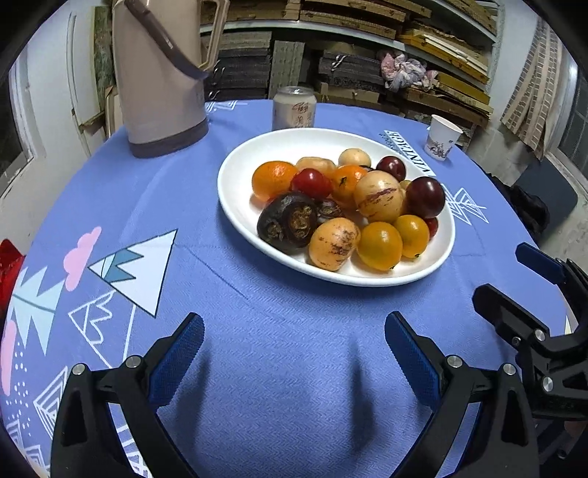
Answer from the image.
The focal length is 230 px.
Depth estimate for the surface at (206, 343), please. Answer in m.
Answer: 0.14 meters.
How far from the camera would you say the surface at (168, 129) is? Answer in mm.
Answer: 279 millimeters.
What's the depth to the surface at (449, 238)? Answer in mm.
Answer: 183 millimeters.
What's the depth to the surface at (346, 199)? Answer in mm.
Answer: 203 millimeters.
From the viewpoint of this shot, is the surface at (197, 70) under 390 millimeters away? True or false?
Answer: True.
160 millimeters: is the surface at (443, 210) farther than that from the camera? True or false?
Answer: True.
